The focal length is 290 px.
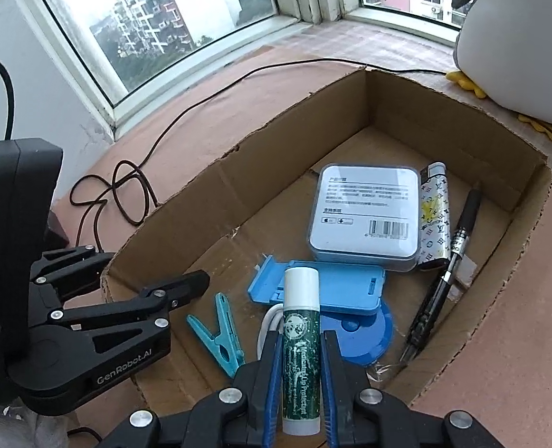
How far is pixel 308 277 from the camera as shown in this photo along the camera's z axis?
0.395ft

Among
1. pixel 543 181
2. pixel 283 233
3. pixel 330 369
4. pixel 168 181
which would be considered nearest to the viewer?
pixel 330 369

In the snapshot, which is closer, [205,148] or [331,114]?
[331,114]

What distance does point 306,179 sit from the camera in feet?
0.779

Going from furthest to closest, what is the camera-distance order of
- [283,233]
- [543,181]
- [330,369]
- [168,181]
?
[168,181] → [283,233] → [543,181] → [330,369]

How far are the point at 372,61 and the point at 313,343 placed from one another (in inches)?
14.87

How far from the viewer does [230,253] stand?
21.5 centimetres

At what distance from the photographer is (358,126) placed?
0.250 metres

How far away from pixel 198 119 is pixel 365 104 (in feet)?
0.679

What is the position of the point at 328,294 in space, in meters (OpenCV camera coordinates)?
(0.029, 0.039, 0.159)

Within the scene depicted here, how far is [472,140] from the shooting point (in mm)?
173

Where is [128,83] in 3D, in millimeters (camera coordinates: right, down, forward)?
(-242, -238, 400)

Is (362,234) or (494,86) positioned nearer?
(362,234)

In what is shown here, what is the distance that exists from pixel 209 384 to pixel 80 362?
0.096 metres

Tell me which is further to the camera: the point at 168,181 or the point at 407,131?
the point at 168,181

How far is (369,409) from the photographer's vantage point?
0.206 ft

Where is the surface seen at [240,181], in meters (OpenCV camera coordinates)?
(-0.026, -0.031, 0.207)

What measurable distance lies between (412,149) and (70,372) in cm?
27.3

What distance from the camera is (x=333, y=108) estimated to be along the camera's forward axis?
0.221 m

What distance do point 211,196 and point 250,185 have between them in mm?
31

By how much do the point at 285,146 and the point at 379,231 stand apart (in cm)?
9.6

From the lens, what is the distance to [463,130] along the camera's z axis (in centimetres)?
17.6

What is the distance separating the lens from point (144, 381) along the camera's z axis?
0.121 metres
